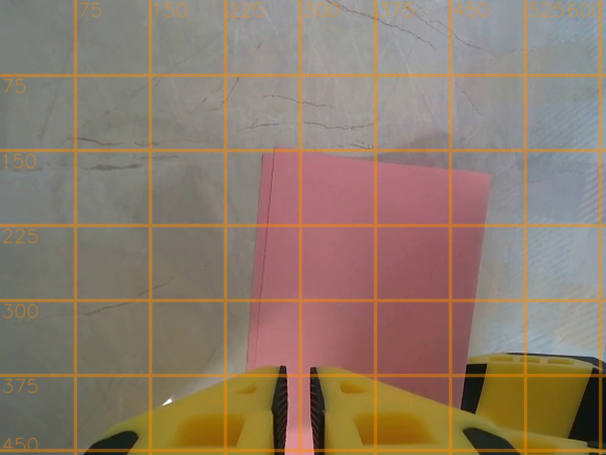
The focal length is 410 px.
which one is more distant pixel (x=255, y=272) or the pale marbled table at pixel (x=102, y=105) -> pixel (x=255, y=272)
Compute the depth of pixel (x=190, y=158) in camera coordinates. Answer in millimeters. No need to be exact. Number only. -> 86
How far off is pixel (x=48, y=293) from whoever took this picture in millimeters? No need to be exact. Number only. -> 71
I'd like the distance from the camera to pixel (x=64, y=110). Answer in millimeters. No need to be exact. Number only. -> 68
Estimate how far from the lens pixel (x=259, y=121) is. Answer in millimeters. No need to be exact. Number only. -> 96
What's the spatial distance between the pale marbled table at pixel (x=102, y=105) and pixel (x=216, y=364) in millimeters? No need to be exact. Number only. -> 63
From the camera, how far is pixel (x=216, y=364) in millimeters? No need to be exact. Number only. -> 99
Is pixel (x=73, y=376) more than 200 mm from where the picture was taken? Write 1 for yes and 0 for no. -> 0
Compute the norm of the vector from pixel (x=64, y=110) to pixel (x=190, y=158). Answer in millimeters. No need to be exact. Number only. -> 25
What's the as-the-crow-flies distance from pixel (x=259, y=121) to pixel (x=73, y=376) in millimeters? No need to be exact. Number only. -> 66
